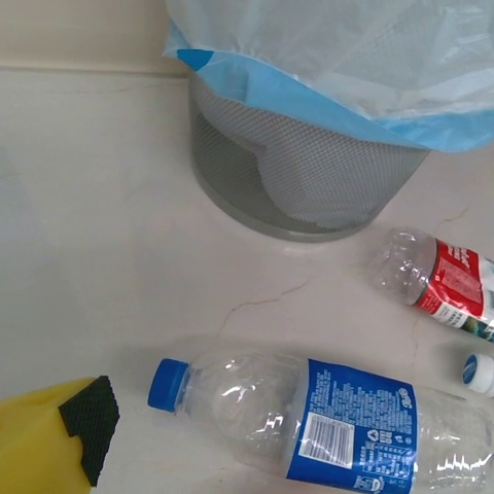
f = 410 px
Suppose a half-photo thumbnail must include the red-labelled bottle at (x=458, y=288). Which half, left or right, should it show?
Right
Would a small pan to the right move the red-labelled bottle at (x=458, y=288) closer to the edge of the picture?
No
